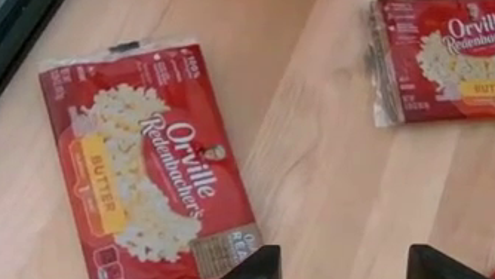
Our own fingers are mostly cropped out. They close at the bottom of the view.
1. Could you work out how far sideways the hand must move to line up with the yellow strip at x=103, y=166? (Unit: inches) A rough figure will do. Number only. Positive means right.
-5
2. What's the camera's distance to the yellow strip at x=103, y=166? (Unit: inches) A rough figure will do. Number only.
11
